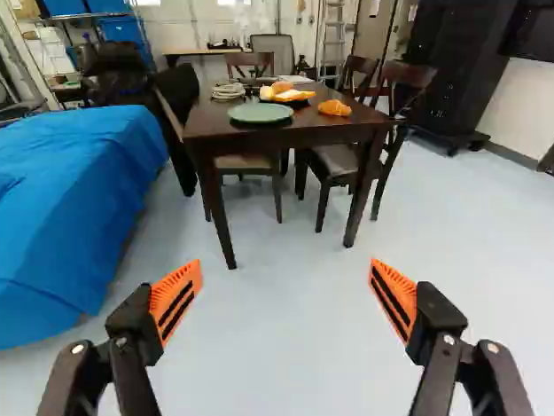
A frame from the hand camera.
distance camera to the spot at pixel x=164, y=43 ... 356.6 cm
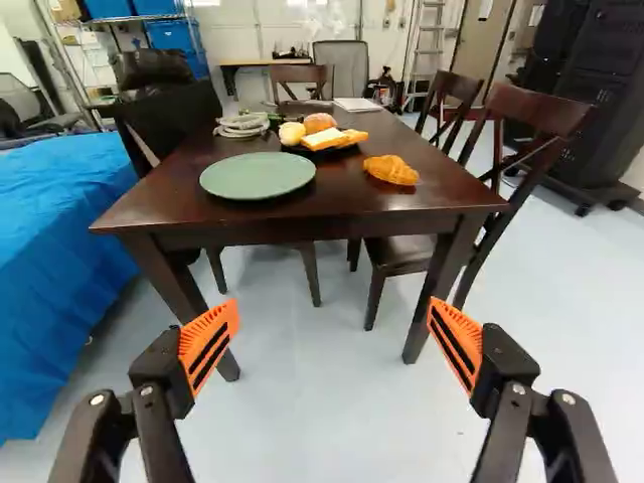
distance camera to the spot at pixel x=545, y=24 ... 199.3 cm
